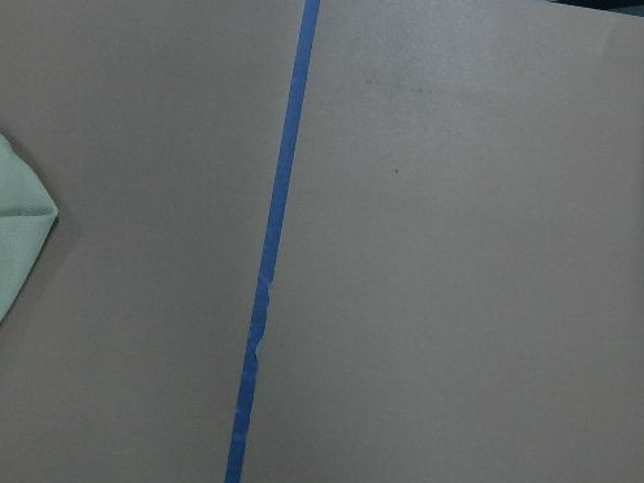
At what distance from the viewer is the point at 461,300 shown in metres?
0.400

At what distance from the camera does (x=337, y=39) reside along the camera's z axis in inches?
16.15

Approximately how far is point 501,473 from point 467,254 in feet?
0.473

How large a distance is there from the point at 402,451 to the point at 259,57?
27.9 cm

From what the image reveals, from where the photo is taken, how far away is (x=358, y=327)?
0.399 m

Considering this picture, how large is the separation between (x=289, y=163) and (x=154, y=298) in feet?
0.410

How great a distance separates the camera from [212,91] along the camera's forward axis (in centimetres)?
40.9

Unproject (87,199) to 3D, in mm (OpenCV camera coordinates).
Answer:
(-153, -28, 405)

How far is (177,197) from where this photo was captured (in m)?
0.405

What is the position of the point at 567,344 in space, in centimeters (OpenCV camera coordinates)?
(16.5, 6.9, 39.8)

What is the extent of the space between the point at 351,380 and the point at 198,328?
10.6 cm

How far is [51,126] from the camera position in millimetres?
408

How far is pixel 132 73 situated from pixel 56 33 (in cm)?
5.8

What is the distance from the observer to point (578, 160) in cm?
40.5

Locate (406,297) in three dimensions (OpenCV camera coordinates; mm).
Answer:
(56, 37, 400)

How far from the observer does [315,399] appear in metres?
0.396

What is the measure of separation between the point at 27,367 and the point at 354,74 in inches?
11.25

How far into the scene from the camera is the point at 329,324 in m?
0.399
